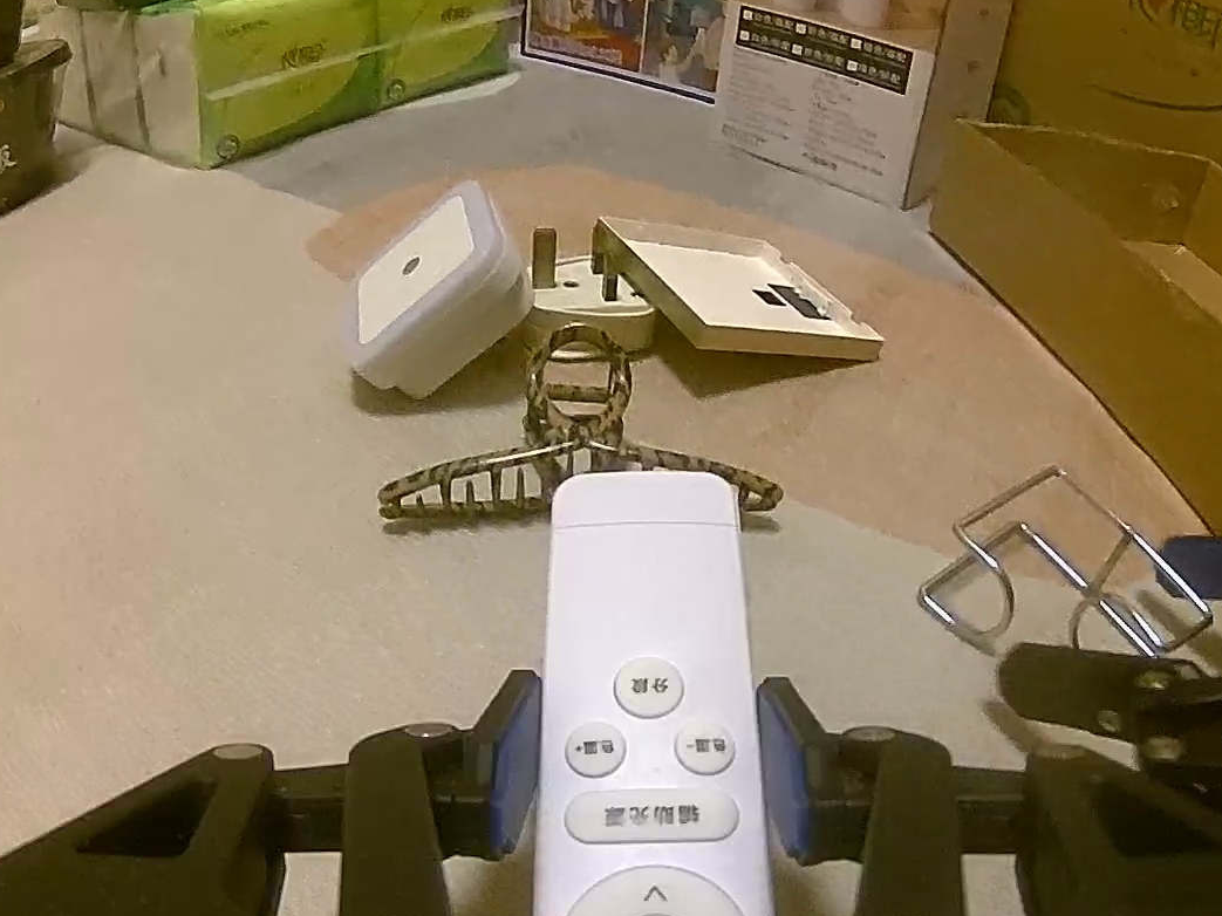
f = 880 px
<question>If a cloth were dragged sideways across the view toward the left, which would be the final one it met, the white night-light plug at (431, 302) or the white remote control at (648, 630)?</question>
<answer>the white night-light plug</answer>
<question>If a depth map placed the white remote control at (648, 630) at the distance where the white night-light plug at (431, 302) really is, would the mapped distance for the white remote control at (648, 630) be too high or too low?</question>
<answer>too high</answer>
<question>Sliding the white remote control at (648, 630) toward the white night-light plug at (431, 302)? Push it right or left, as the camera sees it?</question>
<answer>left</answer>
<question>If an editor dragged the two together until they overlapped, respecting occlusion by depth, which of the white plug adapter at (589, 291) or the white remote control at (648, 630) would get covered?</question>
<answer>the white plug adapter</answer>
